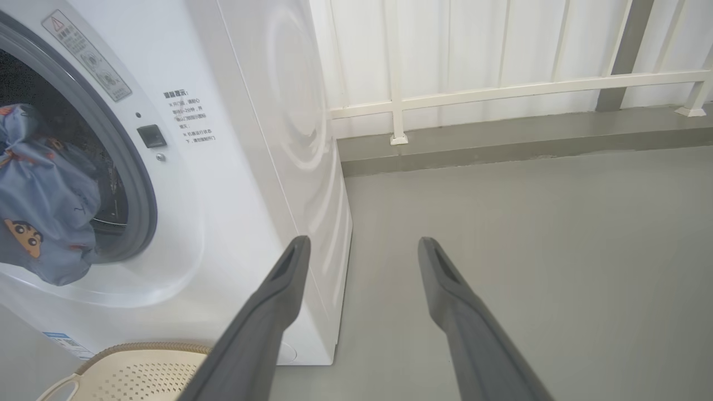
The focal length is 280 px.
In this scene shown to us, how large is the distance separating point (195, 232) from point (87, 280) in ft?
0.817

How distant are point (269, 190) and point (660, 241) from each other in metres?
0.806

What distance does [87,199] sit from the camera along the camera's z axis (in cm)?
30.5

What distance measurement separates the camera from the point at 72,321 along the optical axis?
1.426 ft

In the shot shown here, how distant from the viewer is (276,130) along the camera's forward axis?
30.8 cm

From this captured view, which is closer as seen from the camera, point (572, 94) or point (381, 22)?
point (381, 22)

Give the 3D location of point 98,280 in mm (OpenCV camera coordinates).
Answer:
(-388, 121, 391)

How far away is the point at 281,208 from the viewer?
0.315 metres

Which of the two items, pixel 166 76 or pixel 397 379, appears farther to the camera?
pixel 397 379

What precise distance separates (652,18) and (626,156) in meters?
0.425

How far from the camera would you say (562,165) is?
841mm

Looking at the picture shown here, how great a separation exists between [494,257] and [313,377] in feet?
1.485

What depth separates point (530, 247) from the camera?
0.624m

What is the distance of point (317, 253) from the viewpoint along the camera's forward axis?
1.412ft

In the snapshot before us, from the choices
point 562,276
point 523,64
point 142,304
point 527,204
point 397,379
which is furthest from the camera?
point 523,64

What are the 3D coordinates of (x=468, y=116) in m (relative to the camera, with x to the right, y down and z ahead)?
(0.412, -0.309, 1.016)

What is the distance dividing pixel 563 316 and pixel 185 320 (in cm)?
64.6

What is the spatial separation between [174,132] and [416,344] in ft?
1.611

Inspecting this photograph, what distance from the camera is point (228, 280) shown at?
34.6 centimetres

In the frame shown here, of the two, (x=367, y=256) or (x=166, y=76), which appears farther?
(x=367, y=256)

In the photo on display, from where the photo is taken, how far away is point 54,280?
1.020ft

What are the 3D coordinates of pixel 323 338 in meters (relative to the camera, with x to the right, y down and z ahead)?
(-0.054, 0.221, 0.433)

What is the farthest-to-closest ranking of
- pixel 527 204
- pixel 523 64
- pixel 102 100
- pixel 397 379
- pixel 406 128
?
pixel 406 128
pixel 523 64
pixel 527 204
pixel 397 379
pixel 102 100
